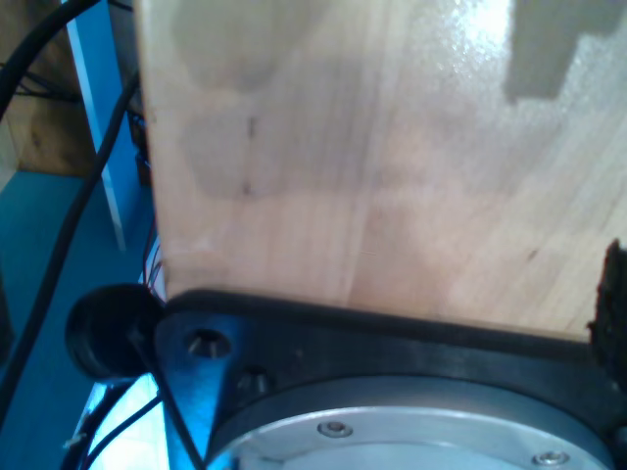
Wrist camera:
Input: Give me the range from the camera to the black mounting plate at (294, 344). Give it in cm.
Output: 13.2
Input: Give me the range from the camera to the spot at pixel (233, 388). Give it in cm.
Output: 14.6
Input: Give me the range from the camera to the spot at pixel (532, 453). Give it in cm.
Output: 14.8
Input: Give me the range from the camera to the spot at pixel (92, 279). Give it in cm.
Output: 102.1
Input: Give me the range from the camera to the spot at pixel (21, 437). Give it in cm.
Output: 87.9
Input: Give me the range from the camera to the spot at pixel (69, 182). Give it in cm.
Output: 124.2
